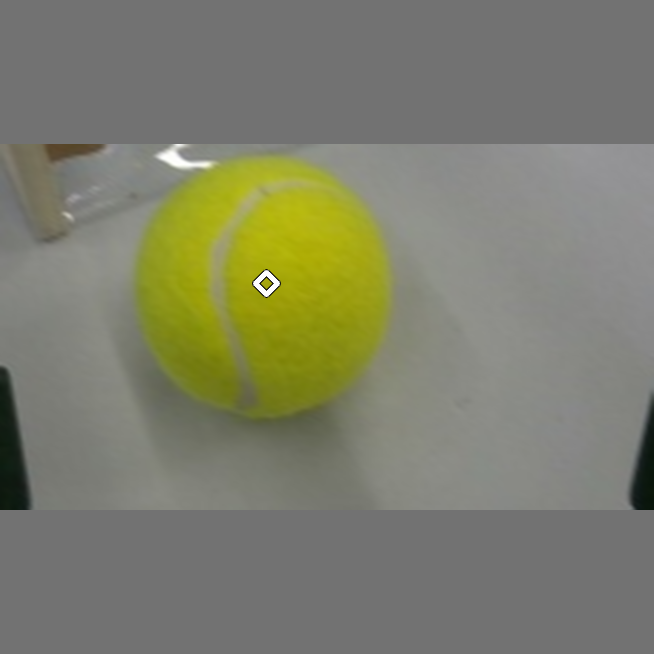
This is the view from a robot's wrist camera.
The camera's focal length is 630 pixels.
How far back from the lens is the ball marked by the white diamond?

Roughly 13 centimetres

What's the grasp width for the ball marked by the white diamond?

Roughly 6 centimetres

